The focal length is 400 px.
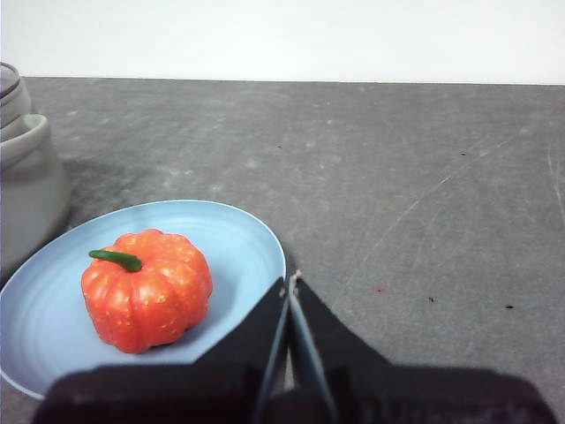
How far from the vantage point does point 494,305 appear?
28.2 centimetres

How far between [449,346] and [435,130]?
1.139 ft

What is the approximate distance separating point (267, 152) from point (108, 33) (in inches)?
19.44

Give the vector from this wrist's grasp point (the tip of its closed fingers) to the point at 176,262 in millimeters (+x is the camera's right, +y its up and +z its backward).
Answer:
(-71, -7, -116)

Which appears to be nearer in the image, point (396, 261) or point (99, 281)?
point (99, 281)

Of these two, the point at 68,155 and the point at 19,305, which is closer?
the point at 19,305

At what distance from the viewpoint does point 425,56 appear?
2.226ft

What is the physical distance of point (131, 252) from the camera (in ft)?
0.855

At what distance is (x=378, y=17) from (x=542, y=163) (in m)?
0.370

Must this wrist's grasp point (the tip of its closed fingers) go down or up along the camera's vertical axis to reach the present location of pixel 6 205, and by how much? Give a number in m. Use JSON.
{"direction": "up", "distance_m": 0.030}

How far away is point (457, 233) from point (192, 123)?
406 millimetres

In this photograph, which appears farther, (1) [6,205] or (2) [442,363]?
(1) [6,205]

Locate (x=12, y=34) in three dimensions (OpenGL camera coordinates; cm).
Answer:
(-56.1, 35.7, -80.3)

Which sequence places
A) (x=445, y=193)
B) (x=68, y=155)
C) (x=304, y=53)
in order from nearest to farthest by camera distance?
(x=445, y=193) → (x=68, y=155) → (x=304, y=53)

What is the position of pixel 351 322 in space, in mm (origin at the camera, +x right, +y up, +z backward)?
(43, -78, -276)

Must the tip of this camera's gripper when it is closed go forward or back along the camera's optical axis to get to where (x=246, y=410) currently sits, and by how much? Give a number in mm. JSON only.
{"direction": "back", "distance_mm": 73}

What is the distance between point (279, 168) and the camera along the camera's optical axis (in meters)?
0.466

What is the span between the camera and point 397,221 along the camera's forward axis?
1.209ft

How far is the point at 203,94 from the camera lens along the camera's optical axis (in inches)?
27.76

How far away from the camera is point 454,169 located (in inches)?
17.44

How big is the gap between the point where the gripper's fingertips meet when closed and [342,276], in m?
0.186

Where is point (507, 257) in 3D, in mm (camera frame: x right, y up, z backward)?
(175, -38, -321)

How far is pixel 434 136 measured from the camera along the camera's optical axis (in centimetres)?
51.4

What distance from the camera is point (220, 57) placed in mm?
752

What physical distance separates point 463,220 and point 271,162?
0.732 ft

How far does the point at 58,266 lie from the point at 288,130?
0.339 metres

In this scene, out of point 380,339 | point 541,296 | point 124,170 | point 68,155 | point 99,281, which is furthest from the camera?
point 68,155
